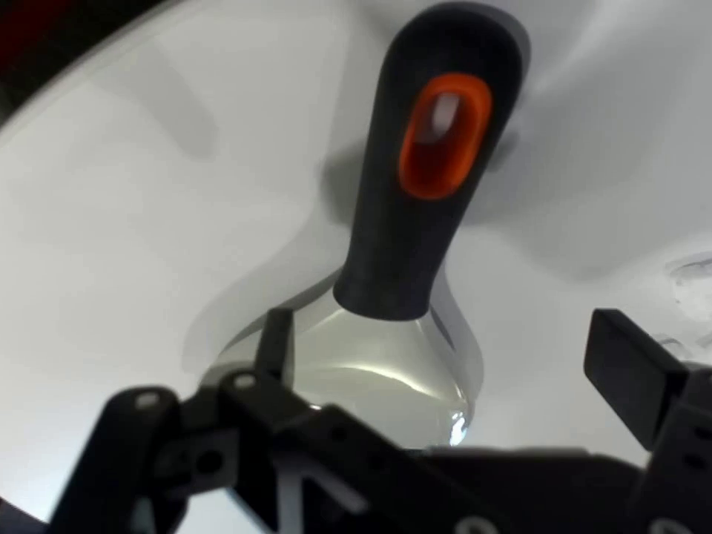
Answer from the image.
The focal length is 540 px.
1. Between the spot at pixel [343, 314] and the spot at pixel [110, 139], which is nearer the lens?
The spot at pixel [110, 139].
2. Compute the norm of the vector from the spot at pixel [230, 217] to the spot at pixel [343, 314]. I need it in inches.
2.5 inches.
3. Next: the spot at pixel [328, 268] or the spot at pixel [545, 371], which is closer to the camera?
The spot at pixel [328, 268].
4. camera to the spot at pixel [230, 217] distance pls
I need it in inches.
8.7 inches.
